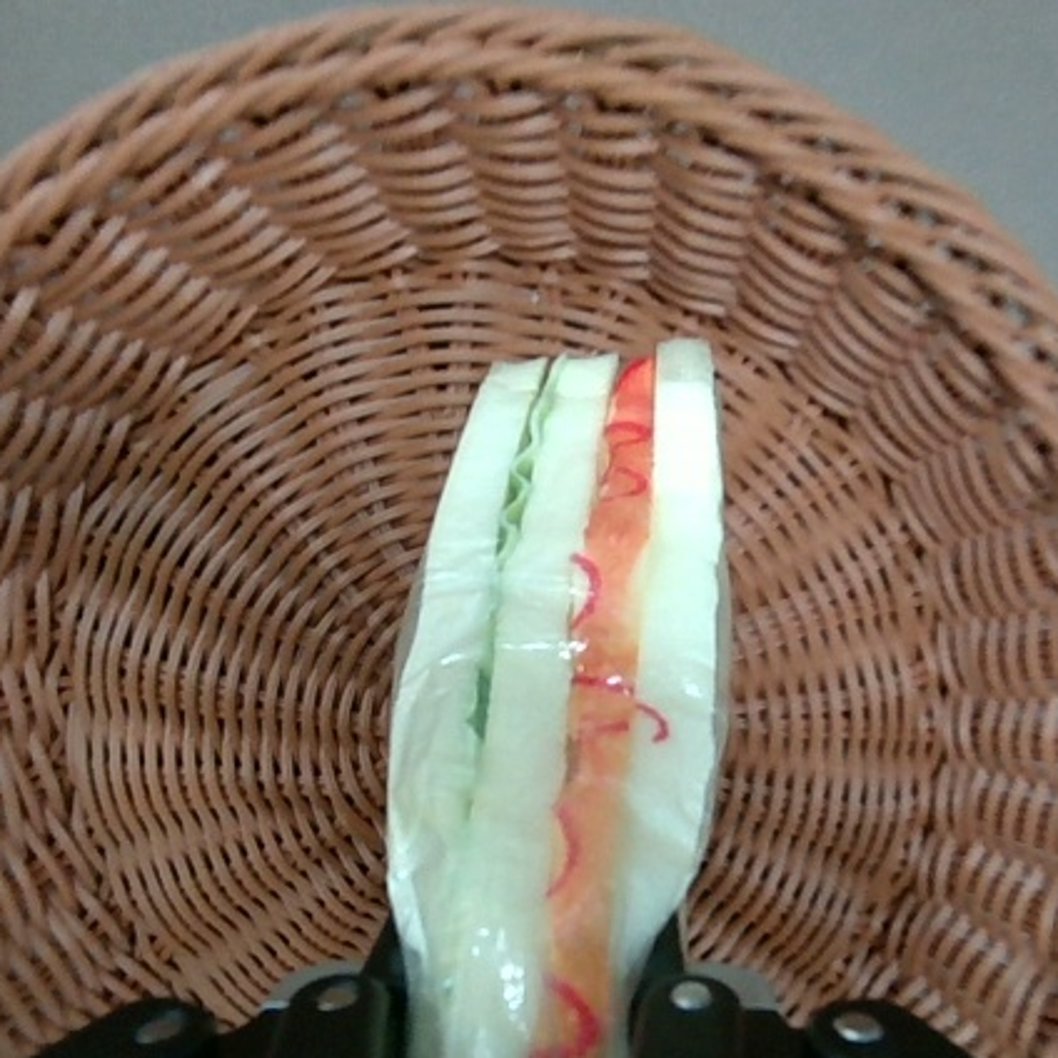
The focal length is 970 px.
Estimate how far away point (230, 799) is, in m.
0.24
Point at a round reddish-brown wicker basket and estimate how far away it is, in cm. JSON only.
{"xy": [113, 575], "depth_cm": 23.5}
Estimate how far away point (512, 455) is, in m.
0.16
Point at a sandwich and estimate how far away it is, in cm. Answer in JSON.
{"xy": [560, 749], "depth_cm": 13.6}
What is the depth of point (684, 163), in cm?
18.8
